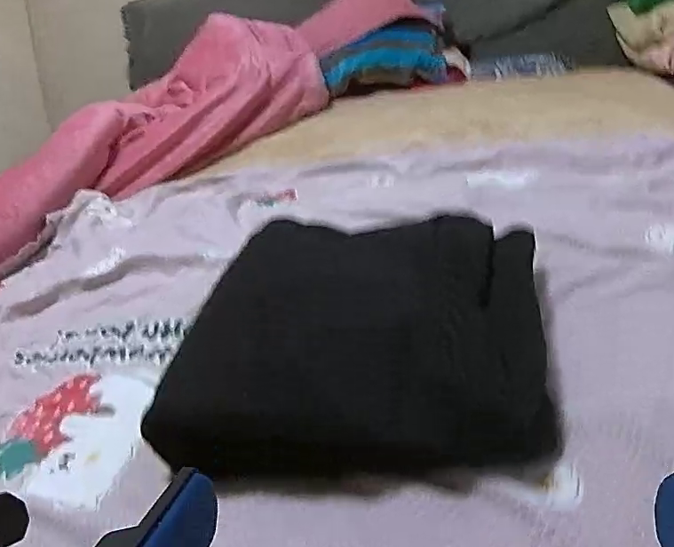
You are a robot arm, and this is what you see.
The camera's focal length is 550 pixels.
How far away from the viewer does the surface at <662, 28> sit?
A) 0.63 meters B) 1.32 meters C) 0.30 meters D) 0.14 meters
B) 1.32 meters
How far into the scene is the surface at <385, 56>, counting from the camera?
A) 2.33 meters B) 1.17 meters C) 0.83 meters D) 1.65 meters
D) 1.65 meters
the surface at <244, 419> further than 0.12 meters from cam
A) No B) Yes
B) Yes
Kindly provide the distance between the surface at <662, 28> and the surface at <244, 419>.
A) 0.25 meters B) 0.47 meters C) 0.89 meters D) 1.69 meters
D) 1.69 meters
